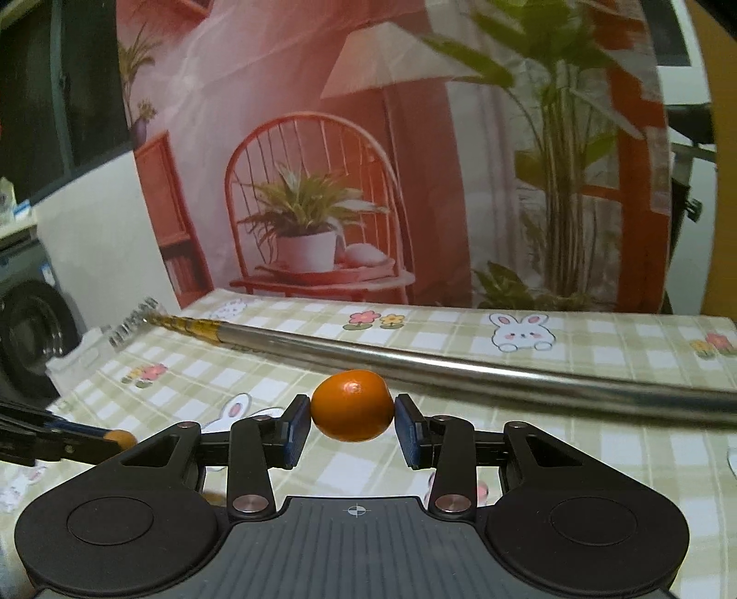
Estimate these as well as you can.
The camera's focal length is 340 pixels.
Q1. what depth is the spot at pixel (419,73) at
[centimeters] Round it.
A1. 46cm

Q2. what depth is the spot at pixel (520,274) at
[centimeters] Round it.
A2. 57cm

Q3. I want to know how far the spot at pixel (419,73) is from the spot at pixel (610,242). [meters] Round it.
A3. 0.43m

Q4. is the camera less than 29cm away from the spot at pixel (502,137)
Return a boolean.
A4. false

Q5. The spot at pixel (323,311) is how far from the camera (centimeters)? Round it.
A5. 51cm

